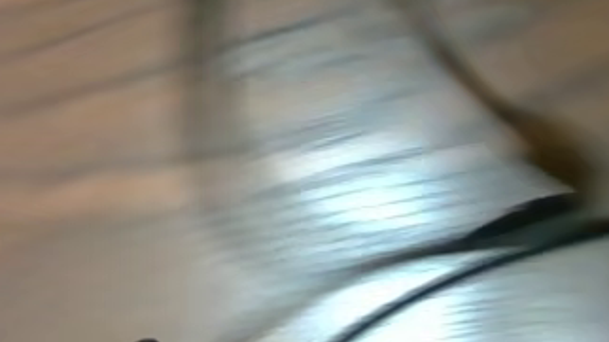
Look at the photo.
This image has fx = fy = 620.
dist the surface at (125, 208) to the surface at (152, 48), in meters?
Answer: About 0.060 meters apart.
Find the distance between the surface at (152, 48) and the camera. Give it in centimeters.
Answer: Estimated at 19.9 centimeters.
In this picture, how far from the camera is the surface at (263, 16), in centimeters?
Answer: About 18.5 centimeters from the camera.
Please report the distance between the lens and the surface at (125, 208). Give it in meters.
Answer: 0.228 meters or so.
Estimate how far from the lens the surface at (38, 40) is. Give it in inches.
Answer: 8.2 inches.
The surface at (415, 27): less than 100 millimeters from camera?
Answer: No.
